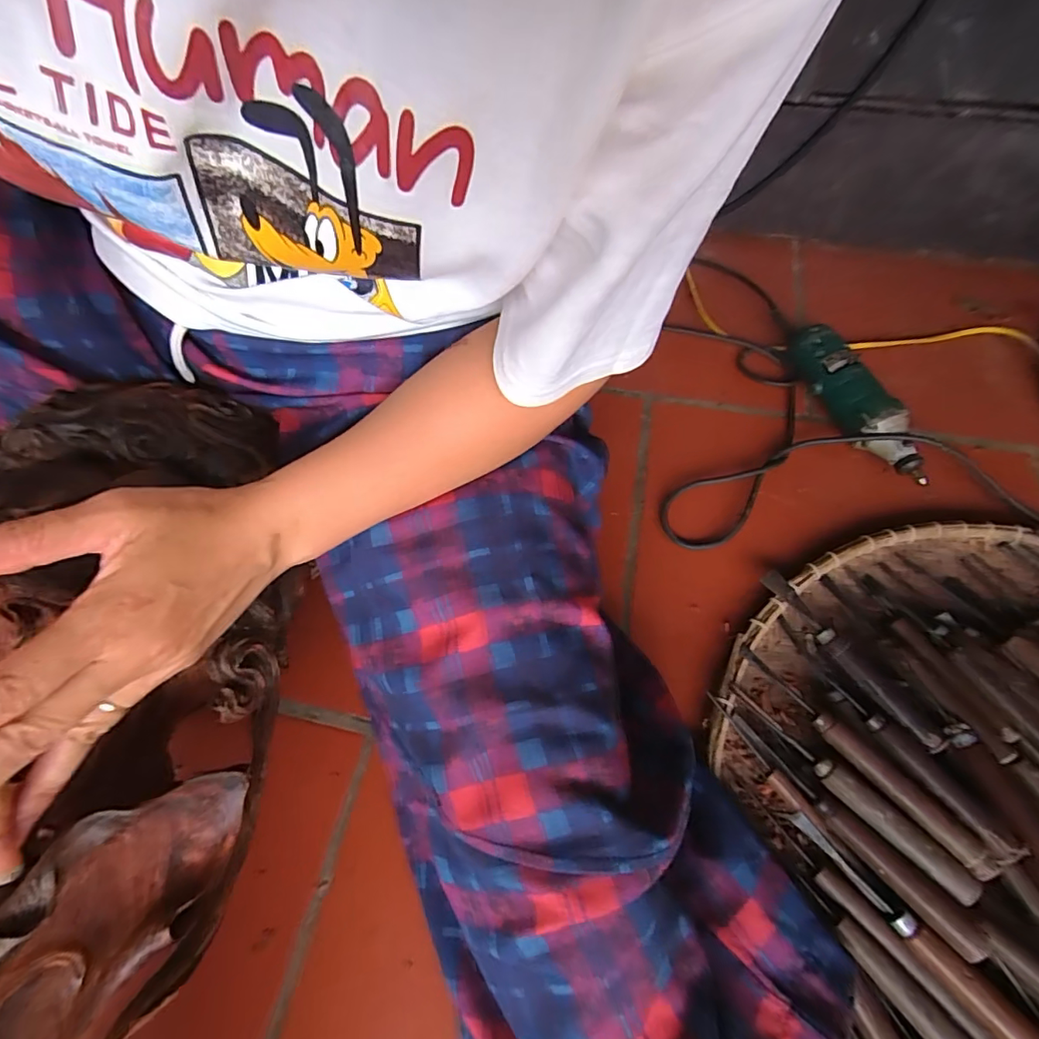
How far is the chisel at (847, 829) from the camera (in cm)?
35.3
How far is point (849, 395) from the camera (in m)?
0.52
